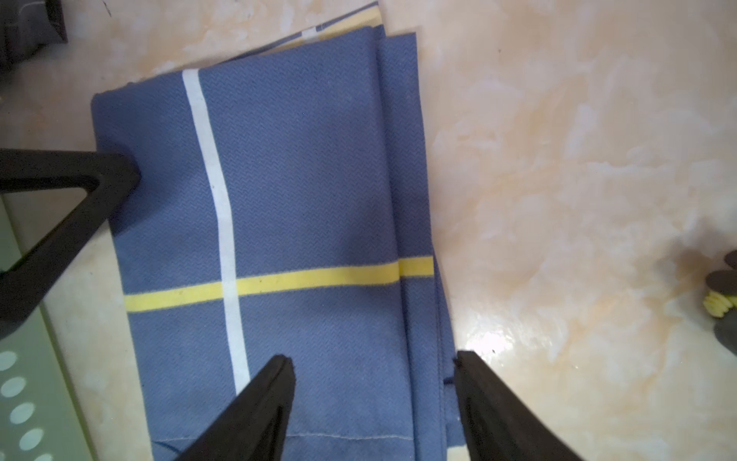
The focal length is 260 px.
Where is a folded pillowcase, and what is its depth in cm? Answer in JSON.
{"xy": [302, 199], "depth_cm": 13.0}
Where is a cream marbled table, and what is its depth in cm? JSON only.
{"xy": [559, 199], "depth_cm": 12.5}
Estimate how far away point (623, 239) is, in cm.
12.2
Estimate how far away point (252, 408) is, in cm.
6.9
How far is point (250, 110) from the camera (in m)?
0.126
